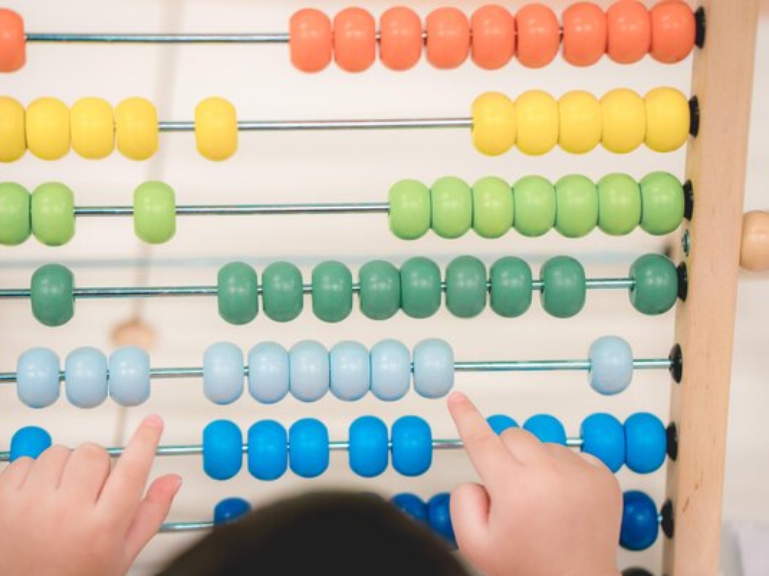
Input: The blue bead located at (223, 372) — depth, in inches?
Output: The blue bead located at (223, 372) is at a depth of 23.5 inches.
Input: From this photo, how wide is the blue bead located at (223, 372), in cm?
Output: Edge to edge, the blue bead located at (223, 372) spans 1.5 centimeters.
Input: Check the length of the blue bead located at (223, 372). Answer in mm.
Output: The object referred to as the blue bead located at (223, 372) is roughly 24 millimeters long.
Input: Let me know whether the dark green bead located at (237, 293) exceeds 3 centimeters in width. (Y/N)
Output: N
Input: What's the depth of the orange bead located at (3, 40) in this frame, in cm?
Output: The distance from the camera to the orange bead located at (3, 40) is 57.1 centimeters.
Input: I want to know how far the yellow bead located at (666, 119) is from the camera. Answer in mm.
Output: In this image, the depth of the yellow bead located at (666, 119) is roughly 581 millimeters.
